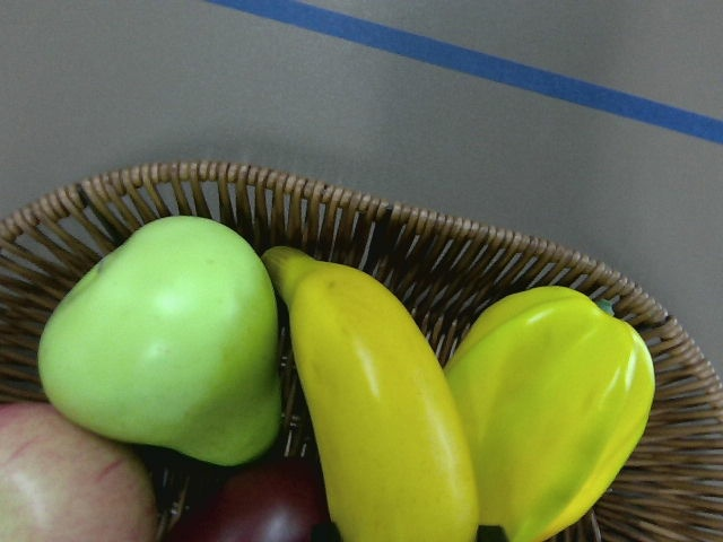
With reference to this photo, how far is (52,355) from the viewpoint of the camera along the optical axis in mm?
147

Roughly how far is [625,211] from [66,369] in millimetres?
221

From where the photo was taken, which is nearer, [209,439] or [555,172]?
[209,439]

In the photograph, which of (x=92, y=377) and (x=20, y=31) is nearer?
(x=92, y=377)

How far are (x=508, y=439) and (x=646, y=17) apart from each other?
197 mm

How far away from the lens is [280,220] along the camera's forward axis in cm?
18.9

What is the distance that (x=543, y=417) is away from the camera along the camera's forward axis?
0.145 meters

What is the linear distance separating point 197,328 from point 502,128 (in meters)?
0.154

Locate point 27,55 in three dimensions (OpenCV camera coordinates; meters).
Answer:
(-0.136, -0.087, 0.211)

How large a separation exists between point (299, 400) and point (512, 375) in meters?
0.093

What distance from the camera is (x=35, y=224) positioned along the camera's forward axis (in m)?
0.174

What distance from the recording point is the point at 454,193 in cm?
22.3

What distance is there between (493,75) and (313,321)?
0.478 feet

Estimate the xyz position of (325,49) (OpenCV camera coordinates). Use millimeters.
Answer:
(-15, -93, 220)

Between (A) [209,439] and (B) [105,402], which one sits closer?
(B) [105,402]

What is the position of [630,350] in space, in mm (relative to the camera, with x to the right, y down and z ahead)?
(76, 23, 147)

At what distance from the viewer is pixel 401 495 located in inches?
4.88

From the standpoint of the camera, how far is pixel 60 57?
8.35 inches

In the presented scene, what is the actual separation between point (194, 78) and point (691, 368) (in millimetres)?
221

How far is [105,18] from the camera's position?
213mm

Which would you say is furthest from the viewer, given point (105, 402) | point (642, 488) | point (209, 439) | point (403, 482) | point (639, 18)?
point (639, 18)

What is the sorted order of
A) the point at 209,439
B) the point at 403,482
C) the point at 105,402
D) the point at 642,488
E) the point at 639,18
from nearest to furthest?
the point at 403,482
the point at 105,402
the point at 209,439
the point at 642,488
the point at 639,18

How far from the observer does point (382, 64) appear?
0.221 meters
